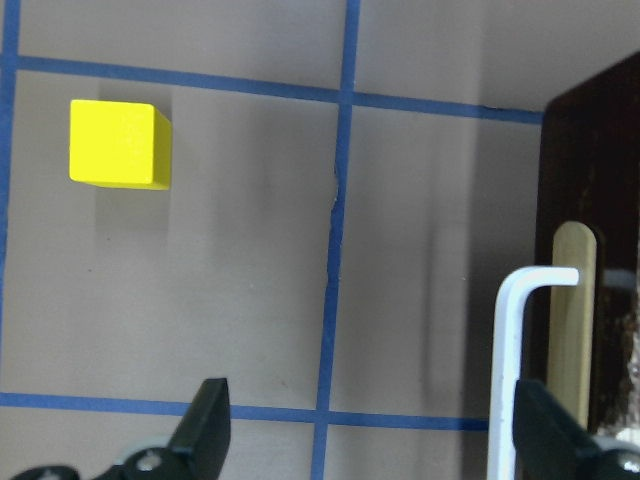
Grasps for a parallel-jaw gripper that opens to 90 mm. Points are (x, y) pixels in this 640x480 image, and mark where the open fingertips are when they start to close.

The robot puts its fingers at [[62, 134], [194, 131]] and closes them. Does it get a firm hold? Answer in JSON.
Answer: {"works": true}

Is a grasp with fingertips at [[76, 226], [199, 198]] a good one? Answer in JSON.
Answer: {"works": false, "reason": "slips"}

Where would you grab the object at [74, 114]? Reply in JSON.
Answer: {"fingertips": [[126, 202], [135, 99]]}

